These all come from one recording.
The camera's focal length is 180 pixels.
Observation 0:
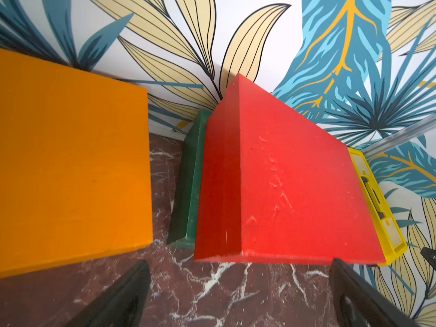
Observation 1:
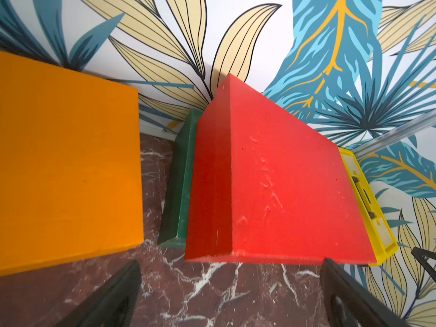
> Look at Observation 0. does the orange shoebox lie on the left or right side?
left
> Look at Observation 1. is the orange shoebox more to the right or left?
left
